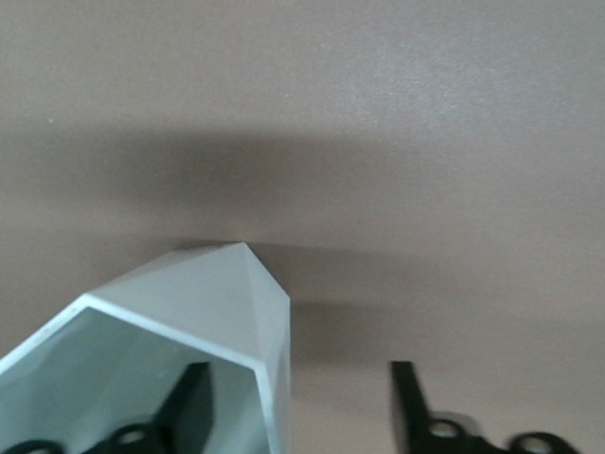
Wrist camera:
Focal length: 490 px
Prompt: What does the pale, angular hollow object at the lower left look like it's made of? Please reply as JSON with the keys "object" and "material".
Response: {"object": "pale angular hollow object", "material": "possibly plastic"}

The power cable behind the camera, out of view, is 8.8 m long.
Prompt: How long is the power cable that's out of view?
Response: 8.8 m

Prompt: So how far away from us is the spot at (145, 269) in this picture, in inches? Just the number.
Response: 7.4

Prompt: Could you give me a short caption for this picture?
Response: Pale faceted object near black gripper fingers

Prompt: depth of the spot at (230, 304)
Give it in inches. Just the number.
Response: 6.3

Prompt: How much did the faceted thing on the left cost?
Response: Can't tell from the photo.

